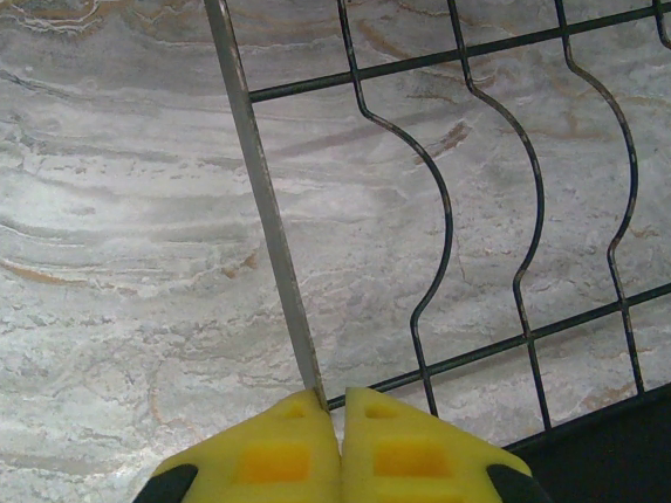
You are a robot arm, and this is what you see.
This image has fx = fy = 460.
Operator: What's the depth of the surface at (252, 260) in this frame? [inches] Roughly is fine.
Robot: Approximately 6 inches.
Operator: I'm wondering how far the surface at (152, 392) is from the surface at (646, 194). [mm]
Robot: Approximately 196 millimetres.
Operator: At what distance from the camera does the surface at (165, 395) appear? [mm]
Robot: Approximately 147 millimetres.
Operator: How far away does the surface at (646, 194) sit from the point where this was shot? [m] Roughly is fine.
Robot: Approximately 0.18 metres.
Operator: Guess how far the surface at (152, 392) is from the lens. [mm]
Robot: Approximately 146 millimetres.
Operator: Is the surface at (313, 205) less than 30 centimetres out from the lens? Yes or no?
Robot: Yes.
